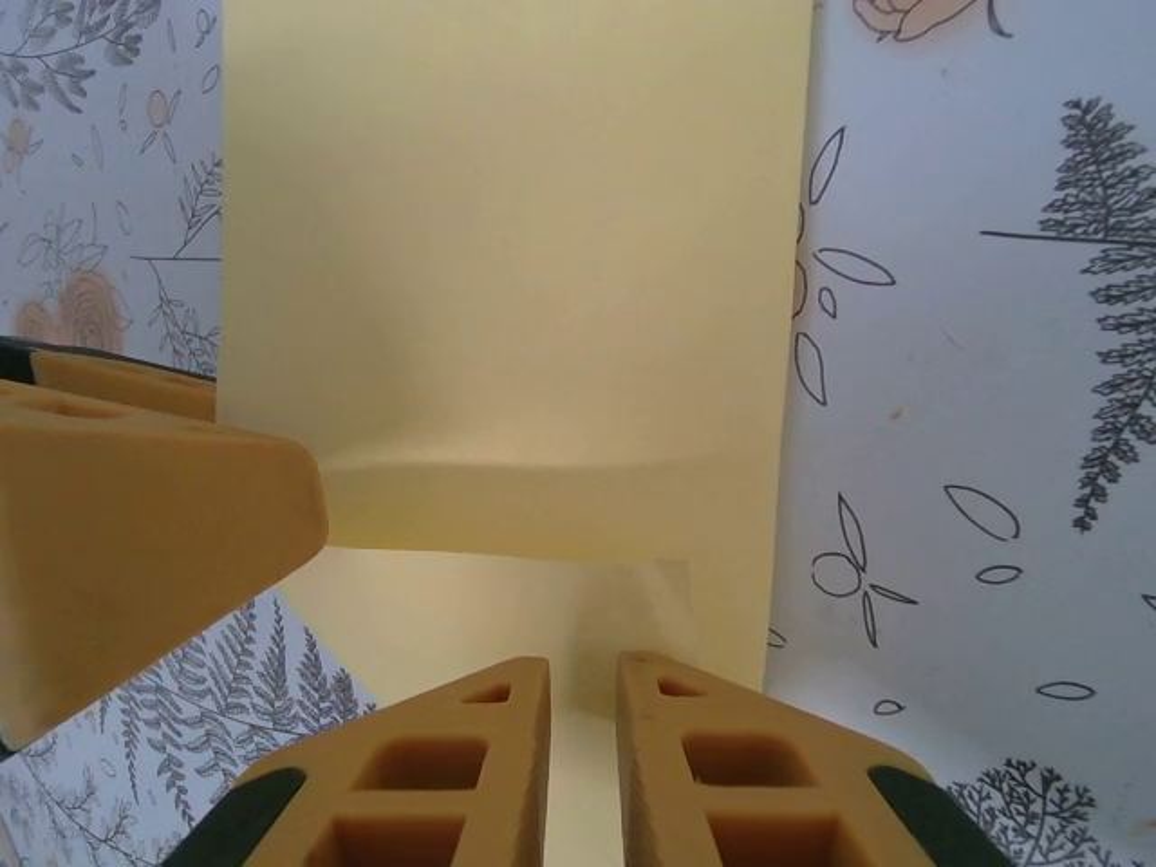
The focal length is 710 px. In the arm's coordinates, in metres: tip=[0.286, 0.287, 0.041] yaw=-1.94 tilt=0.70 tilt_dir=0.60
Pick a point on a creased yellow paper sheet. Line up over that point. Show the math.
Creased yellow paper sheet: at (512, 217)
Spot straight below the gripper: (662, 641)
Error right in the image ≈ -0.029 m
Error up in the image ≈ 0.068 m
Image right, in the arm's axes = (cos(yaw), sin(yaw)) = (cos(-1.94), sin(-1.94)) = (-0.361, -0.933)
Image up, in the arm's axes = (-sin(yaw), cos(yaw)) = (0.933, -0.361)
Move = error right · image right + error up · image up = -0.029 · (-0.361, -0.933) + 0.068 · (0.933, -0.361) = (0.074, 0.003) m
Goal = tip + move = (0.286, 0.287) + (0.074, 0.003) = (0.360, 0.290) m
Length of the move = √(0.074² + 0.003²) = 0.074 m
Lined up before the move (within 0.02 m)? 0.074 ≥ 0.02, so no
